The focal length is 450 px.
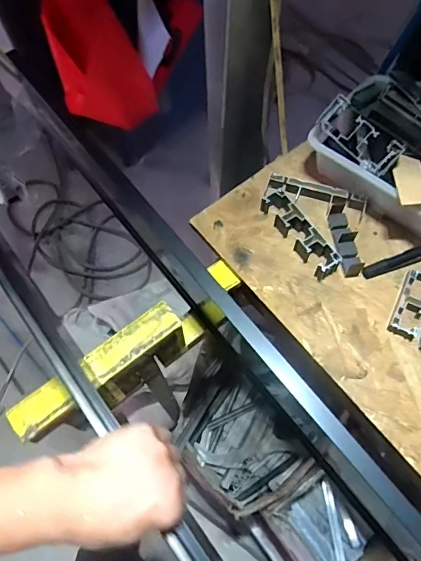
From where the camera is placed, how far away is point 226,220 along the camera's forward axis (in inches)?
25.14

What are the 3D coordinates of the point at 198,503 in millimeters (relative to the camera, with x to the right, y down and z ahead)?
(-36, 643, 1289)

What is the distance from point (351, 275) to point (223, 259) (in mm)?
170

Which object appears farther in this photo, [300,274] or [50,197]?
[50,197]

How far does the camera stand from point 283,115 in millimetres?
643

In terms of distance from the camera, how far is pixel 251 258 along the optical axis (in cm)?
61.2

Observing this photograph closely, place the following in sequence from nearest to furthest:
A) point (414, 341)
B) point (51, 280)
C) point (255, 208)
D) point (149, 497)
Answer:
point (149, 497) < point (414, 341) < point (255, 208) < point (51, 280)

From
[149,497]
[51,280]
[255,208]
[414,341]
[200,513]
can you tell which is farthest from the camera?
[51,280]

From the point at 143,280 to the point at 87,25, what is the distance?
844mm

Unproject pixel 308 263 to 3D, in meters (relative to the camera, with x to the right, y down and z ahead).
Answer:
(0.133, -0.024, 0.607)

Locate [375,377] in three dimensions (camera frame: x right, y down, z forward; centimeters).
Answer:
(19.8, 11.7, 53.7)

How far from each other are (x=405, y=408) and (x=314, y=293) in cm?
17.4

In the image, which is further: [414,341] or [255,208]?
[255,208]

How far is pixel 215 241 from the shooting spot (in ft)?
2.055

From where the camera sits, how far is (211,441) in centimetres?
106.1

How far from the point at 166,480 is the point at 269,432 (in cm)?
77.2

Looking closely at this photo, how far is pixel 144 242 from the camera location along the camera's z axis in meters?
0.670

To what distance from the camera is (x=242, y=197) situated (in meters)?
0.654

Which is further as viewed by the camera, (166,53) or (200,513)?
(166,53)

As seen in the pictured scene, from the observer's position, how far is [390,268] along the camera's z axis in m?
0.597

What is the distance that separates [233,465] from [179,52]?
123.9 centimetres

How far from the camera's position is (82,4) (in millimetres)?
1082

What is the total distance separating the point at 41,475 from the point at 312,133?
530mm
